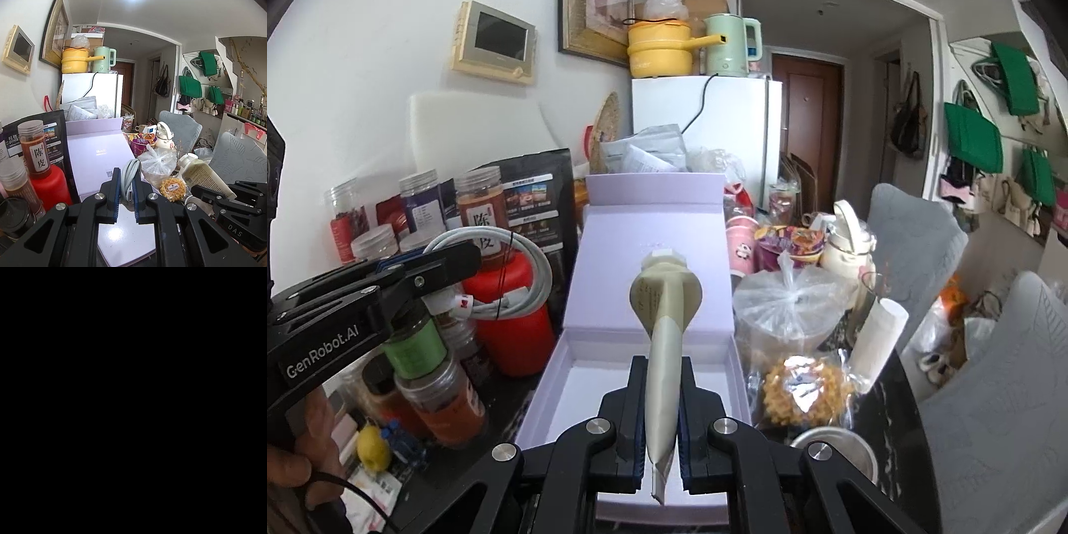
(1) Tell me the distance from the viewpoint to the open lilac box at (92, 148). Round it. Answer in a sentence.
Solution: I'd estimate 41 cm.
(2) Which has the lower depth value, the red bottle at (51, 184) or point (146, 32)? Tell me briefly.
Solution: the red bottle at (51, 184)
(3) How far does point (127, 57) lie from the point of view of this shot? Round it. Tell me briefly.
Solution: Close to 325 cm.
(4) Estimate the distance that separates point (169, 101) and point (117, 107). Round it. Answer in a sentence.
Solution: They're about 129 cm apart.
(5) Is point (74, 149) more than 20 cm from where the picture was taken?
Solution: Yes.
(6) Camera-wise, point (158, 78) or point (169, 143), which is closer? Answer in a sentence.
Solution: That would be point (169, 143).
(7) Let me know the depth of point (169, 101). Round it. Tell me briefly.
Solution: About 206 cm.
